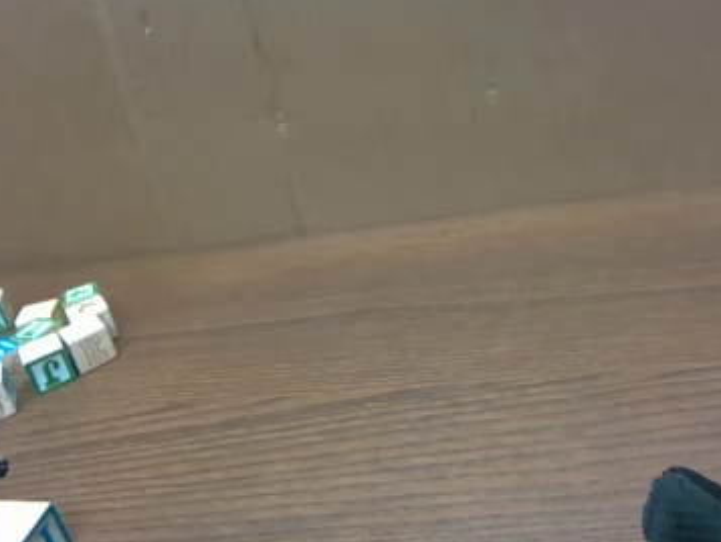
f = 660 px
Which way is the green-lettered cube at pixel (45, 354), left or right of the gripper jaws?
Confirmed: left.
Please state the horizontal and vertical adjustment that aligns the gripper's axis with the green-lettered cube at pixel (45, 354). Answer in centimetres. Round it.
It's 21 cm left and 19 cm down in the gripper's frame.
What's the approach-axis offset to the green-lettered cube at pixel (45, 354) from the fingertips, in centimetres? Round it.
Something like 33 cm.
